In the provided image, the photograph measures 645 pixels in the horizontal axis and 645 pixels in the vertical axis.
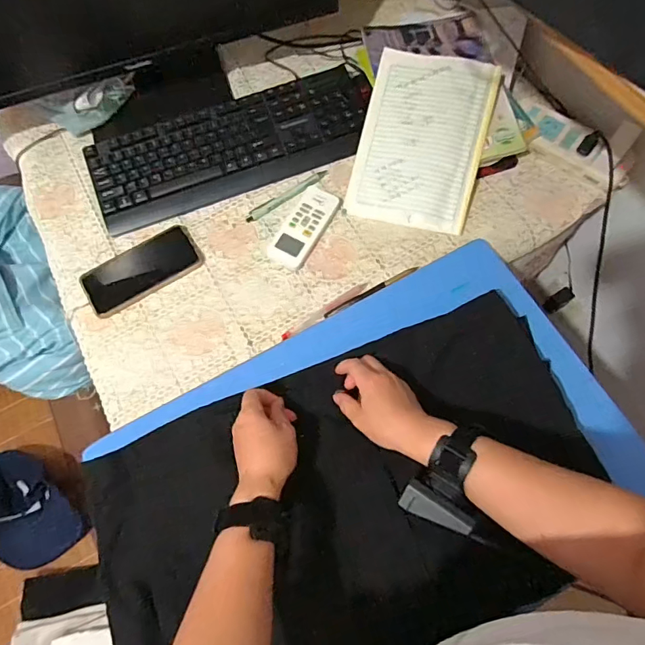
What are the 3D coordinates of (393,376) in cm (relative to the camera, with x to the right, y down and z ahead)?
(7.5, 5.8, 48.6)

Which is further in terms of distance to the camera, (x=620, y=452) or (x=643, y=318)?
(x=643, y=318)

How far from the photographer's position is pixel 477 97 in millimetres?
669

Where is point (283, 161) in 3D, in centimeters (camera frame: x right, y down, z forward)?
(-6.1, -25.0, 71.1)

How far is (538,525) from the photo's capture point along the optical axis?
14.46 inches

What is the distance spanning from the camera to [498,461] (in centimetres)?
40.2

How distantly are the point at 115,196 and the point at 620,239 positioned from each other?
2.738 feet

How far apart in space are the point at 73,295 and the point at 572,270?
0.928 m

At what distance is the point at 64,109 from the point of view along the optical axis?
2.359 feet

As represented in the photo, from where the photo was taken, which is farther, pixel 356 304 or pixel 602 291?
pixel 602 291

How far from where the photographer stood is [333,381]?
54.6 centimetres

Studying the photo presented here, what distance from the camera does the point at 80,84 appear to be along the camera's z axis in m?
0.721

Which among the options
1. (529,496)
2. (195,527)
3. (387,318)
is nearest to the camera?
(529,496)

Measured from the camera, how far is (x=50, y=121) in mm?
761

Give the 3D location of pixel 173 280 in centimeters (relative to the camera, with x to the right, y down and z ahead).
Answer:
(-21.6, -6.0, 66.0)

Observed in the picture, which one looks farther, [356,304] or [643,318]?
[643,318]

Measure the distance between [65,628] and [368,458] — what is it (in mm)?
654

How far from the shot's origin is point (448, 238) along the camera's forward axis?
26.37 inches

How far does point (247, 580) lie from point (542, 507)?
0.240 m

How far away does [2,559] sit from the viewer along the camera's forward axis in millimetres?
805

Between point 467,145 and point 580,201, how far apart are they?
0.193 meters

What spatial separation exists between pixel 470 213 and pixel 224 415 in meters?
0.459

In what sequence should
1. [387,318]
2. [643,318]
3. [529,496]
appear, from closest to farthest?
[529,496]
[387,318]
[643,318]
